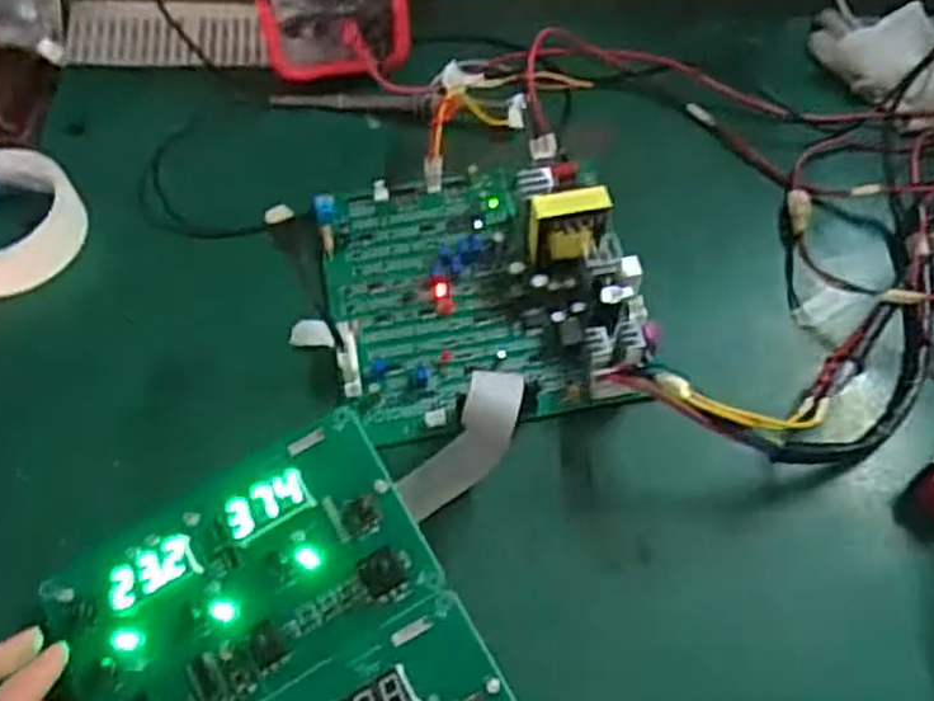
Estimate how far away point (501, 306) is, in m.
0.461
